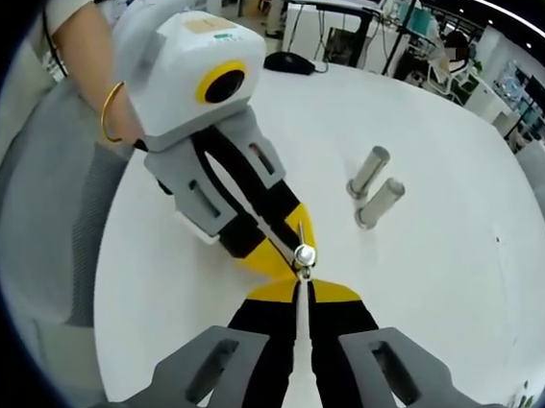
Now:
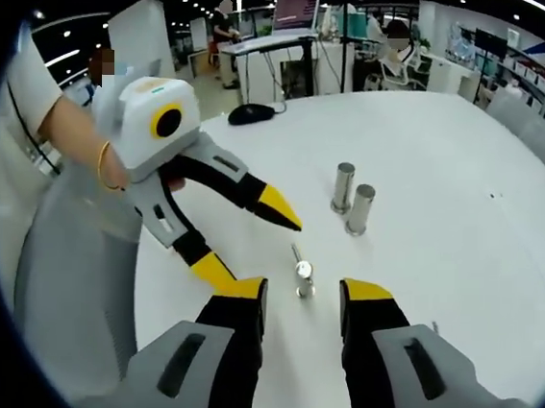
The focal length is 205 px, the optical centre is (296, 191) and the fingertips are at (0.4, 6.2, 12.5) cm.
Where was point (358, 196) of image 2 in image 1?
[385, 189]
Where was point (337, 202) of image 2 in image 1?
[356, 185]
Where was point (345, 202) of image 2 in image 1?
[364, 188]
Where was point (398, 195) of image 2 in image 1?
[415, 202]
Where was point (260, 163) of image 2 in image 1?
[287, 119]
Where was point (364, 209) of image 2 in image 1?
[385, 204]
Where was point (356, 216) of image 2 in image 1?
[372, 208]
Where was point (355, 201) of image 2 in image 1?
[378, 192]
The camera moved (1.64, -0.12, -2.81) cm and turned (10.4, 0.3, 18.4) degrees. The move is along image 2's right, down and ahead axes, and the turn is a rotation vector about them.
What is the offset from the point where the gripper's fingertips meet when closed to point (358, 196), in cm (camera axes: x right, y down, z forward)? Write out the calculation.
Same point in image 1: (385, 189)
Lens distortion: too large to triangulate
Estimated depth ~ 19.1 cm
Right of the camera = (x - centre x) * depth / focal length = (358 - 296) * 19.1 / 205 = 5.8 cm
Down from the camera = (y - centre y) * depth / focal length = (196 - 191) * 19.1 / 205 = 0.5 cm
From the fingertips = (right, down, depth) - fingertips = (5.8, 0.5, 19.1) - (0.4, 6.2, 12.5) = (5.4, -5.7, 6.6) cm
Between the fingers? no
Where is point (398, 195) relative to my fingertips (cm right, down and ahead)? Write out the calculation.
Same point in image 1: (415, 202)
Lens distortion: too large to triangulate
Estimated depth ~ 26.9 cm
Right of the camera ~ 14.6 cm
Down from the camera ~ 0.5 cm
From the fingertips = (right, down, depth) - fingertips = (14.6, 0.5, 26.9) - (0.4, 6.2, 12.5) = (14.2, -5.7, 14.4) cm
Between the fingers? no
